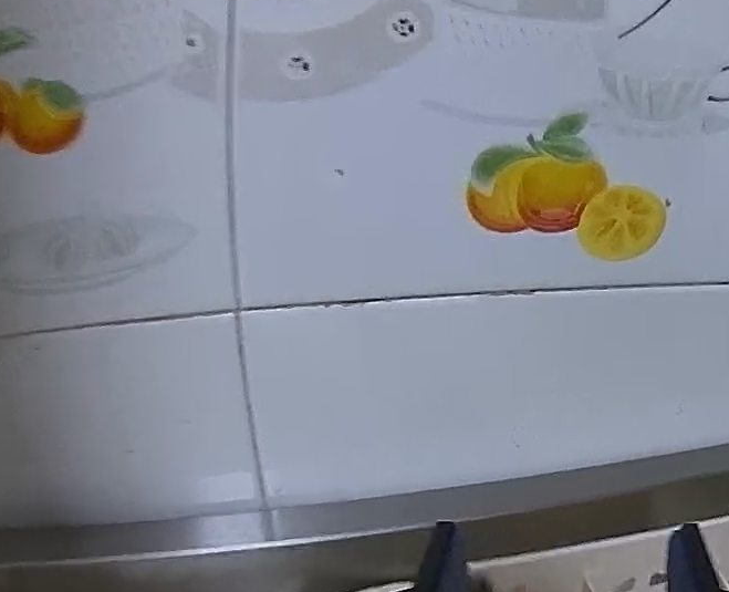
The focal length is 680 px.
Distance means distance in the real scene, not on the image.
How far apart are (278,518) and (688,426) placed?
0.239m

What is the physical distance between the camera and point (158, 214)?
275mm

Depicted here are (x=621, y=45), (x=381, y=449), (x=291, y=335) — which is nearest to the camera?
(x=621, y=45)

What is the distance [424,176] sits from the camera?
0.929 feet

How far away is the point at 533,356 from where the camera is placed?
32.6 cm

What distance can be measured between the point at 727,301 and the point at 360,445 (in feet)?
0.684

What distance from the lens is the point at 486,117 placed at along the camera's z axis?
0.275 metres

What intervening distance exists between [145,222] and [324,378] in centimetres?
10.9

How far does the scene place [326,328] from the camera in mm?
306

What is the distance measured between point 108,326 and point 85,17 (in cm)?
13.1

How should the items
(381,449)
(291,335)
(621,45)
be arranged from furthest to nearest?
(381,449), (291,335), (621,45)

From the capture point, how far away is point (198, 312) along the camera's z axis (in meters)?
0.295

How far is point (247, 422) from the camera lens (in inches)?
12.60

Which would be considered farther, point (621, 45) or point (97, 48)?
point (621, 45)

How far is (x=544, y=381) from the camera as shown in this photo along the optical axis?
1.092ft

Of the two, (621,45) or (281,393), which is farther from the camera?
(281,393)

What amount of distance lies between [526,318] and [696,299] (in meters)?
0.095

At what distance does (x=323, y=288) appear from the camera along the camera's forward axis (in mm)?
298

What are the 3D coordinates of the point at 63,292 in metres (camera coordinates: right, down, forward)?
(-0.135, -0.005, 0.282)

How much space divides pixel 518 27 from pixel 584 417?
20.4 centimetres

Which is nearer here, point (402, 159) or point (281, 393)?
point (402, 159)

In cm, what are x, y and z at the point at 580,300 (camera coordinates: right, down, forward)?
(10.3, 0.1, 31.6)

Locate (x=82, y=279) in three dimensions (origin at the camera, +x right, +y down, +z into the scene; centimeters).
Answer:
(-12.5, -1.0, 28.1)
